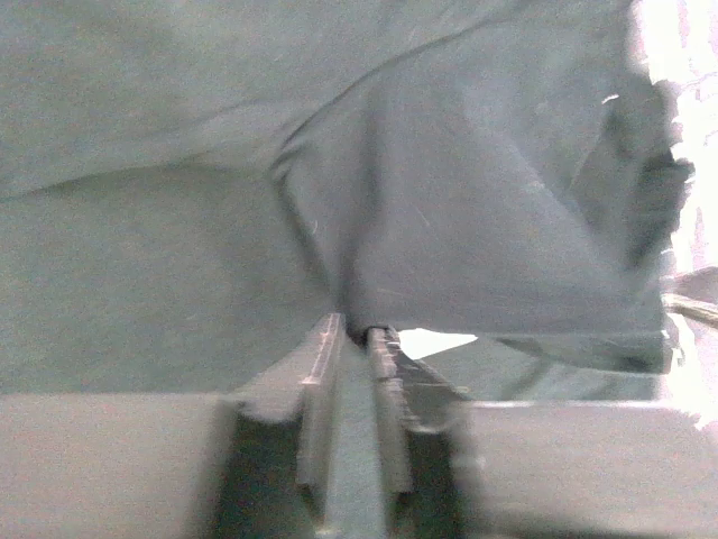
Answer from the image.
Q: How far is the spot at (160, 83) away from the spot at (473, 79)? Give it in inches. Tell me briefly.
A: About 5.6 inches, straight-line.
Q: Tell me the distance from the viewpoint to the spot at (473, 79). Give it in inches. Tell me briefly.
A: It's 8.4 inches away.
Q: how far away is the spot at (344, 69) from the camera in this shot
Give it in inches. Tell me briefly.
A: It's 7.4 inches away.
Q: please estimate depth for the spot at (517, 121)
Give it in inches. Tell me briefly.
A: The spot at (517, 121) sits about 9.0 inches away.
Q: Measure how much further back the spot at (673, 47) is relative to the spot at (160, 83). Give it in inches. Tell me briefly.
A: 4.6 inches.
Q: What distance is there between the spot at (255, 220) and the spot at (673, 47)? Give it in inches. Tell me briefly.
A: I get 11.3 inches.
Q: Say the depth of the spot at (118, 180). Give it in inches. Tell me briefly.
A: Somewhere near 6.1 inches.
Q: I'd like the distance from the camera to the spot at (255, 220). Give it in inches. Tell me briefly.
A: The camera is 6.9 inches from the spot at (255, 220).
